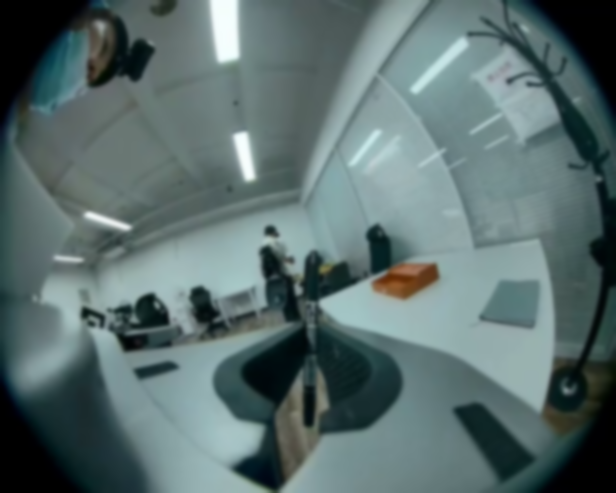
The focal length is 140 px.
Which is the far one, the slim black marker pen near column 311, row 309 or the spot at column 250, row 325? The spot at column 250, row 325 lies farther out.
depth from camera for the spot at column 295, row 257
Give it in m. I'd say 3.79 m.
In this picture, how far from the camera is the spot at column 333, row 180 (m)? Maybe 2.13 m.
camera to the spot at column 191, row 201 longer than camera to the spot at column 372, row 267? Yep
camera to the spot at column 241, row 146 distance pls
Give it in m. Roughly 1.74 m from the viewpoint.
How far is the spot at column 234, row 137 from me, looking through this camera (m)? Around 1.54 m.
